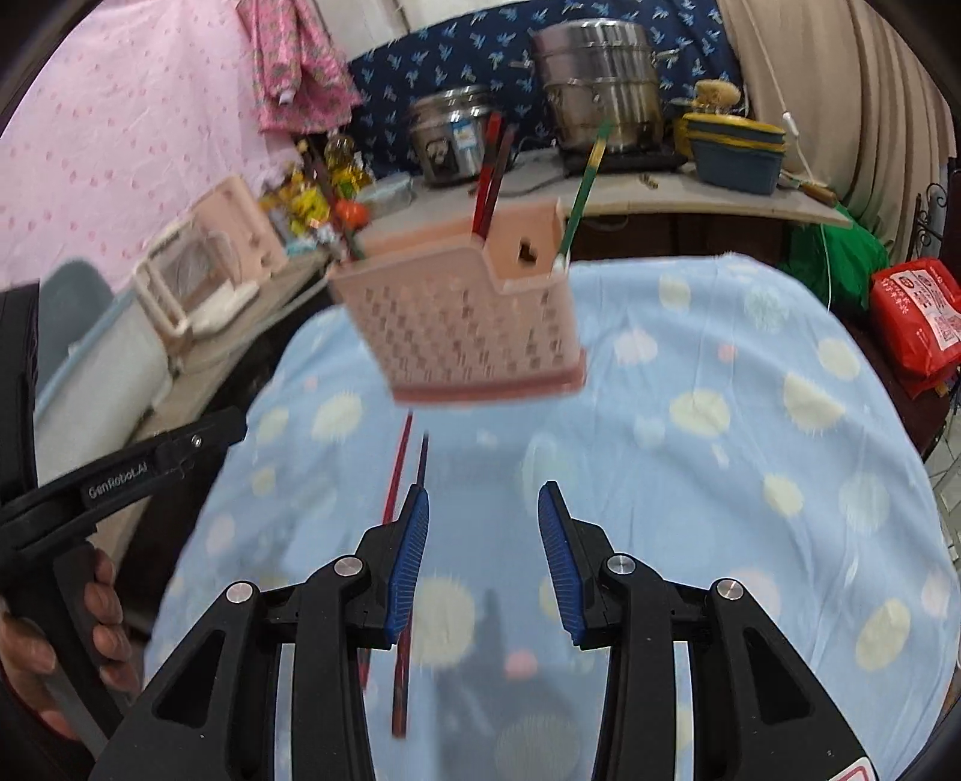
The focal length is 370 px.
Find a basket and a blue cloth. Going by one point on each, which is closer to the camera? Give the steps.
Basket: pixel (458, 318), depth: about 27.0 cm
Blue cloth: pixel (732, 437), depth: about 22.4 cm
Depths: 22.4 < 27.0
Closer: blue cloth
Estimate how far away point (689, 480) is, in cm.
21.9
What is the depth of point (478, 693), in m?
0.168
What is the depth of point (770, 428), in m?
0.221
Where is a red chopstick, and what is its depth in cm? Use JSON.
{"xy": [492, 136], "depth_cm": 21.7}
